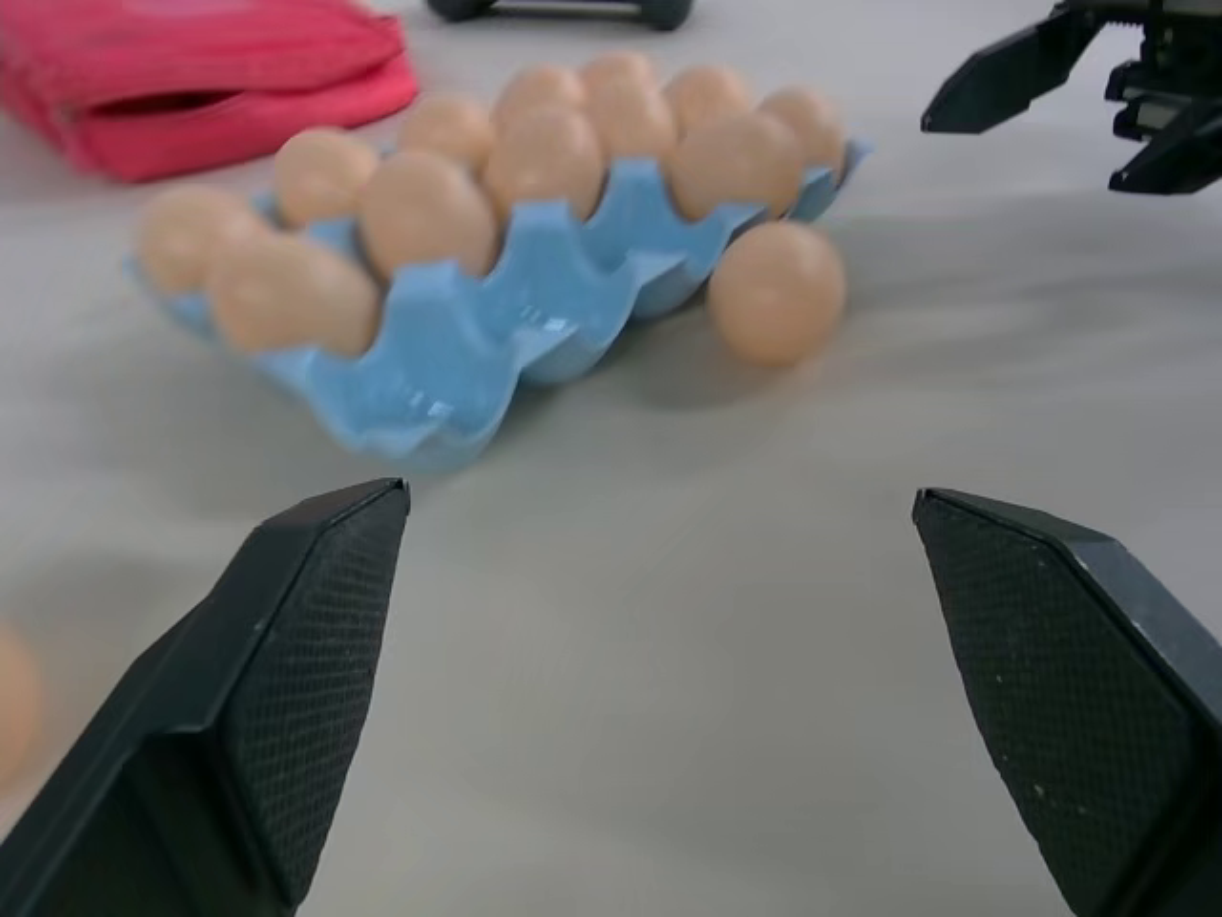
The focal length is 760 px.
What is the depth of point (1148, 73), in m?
0.25
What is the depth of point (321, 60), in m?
0.39
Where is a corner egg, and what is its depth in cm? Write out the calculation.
Position in the image: (422, 214)
Edge pixels: (357, 214), (493, 212)
Span in pixels = sqrt((493 - 357)**2 + (214 - 212)**2) = 136 px
Actual span ~ 4.1 cm
Distance = focal length * actual span / span in pixels = 760 * 4.1 / 136 = 22.9 cm
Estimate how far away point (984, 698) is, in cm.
8.5
